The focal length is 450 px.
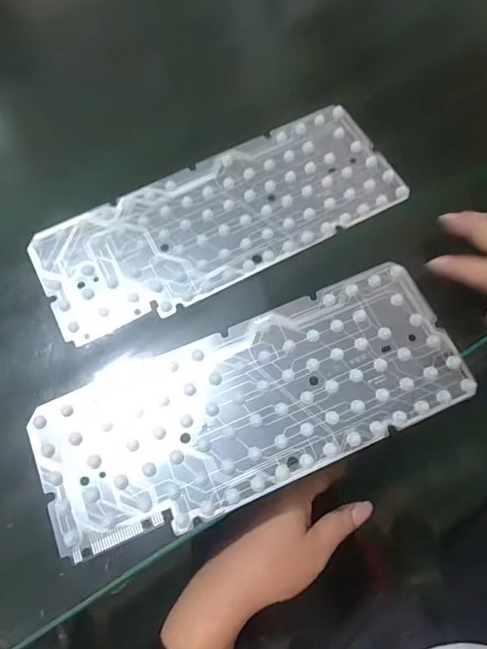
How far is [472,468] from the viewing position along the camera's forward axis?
1.025m

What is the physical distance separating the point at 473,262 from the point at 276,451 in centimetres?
18.3

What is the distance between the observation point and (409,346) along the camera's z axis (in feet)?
1.046

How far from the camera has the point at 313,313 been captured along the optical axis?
1.079 ft

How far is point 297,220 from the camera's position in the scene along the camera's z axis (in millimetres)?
356

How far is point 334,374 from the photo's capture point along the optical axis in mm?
312

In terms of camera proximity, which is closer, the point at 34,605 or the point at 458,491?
the point at 34,605

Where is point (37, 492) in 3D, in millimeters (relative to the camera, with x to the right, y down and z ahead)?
(-130, 106, 286)

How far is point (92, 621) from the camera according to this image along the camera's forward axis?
0.962 meters

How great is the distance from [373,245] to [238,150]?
29.0 cm

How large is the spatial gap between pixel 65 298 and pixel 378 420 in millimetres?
238

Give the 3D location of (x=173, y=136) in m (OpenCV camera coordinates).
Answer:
(-0.212, -0.575, 1.380)

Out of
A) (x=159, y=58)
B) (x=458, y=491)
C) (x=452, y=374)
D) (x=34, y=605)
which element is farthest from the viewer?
(x=159, y=58)

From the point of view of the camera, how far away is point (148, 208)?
35.9 cm

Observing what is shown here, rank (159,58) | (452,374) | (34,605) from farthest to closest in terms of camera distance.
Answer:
(159,58), (452,374), (34,605)

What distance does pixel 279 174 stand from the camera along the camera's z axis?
0.370 metres

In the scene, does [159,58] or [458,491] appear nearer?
[458,491]

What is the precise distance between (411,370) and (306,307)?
85 millimetres

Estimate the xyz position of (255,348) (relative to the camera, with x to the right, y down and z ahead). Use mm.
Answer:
(8, 17, 319)

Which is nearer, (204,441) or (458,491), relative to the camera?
(204,441)

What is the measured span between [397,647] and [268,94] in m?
2.110

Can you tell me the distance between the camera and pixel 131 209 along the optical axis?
358 millimetres

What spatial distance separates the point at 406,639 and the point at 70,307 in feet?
1.255
